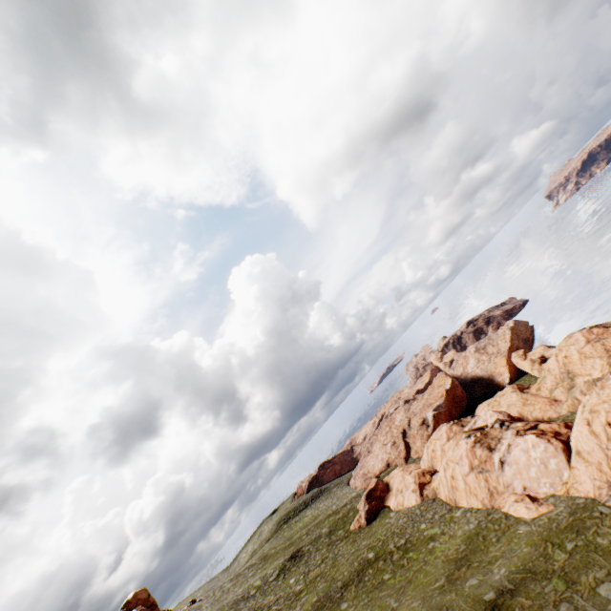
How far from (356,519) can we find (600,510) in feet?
126

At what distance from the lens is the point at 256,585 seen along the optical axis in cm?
4666

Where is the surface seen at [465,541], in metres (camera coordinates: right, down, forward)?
(14.58, 21.55, 27.86)

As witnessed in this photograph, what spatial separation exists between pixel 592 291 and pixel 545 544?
81.5 meters

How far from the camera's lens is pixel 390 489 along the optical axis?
5691cm

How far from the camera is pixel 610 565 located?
17062 millimetres

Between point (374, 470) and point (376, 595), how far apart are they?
48.3 meters

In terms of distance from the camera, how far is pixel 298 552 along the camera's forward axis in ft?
169

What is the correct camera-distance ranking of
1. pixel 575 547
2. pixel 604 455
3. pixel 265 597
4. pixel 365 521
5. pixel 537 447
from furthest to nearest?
pixel 365 521
pixel 265 597
pixel 537 447
pixel 604 455
pixel 575 547

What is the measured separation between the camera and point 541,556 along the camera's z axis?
805 inches

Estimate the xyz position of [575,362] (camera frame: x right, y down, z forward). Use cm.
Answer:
(4083, 860, 4625)

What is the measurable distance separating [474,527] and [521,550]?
25.4ft

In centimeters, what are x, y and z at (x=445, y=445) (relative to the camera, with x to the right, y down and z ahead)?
(2280, 2280, 4981)

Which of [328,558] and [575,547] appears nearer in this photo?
[575,547]

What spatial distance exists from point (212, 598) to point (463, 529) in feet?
163

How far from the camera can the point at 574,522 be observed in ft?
71.8

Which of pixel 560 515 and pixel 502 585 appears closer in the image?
pixel 502 585

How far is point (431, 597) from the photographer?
72.8 feet

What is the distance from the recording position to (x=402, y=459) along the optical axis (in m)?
67.4

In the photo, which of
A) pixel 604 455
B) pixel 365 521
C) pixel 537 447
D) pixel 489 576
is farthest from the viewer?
pixel 365 521

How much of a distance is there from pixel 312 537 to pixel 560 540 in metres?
47.3

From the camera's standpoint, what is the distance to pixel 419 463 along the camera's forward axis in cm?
5703

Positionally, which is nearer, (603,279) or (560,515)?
(560,515)
